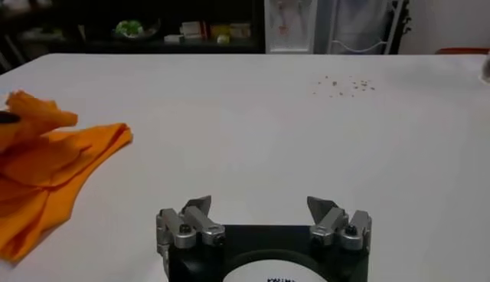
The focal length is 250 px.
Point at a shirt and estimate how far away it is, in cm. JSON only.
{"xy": [53, 165], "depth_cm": 35.4}
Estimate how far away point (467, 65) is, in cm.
51.2
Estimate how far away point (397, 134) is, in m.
0.365
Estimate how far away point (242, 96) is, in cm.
48.4
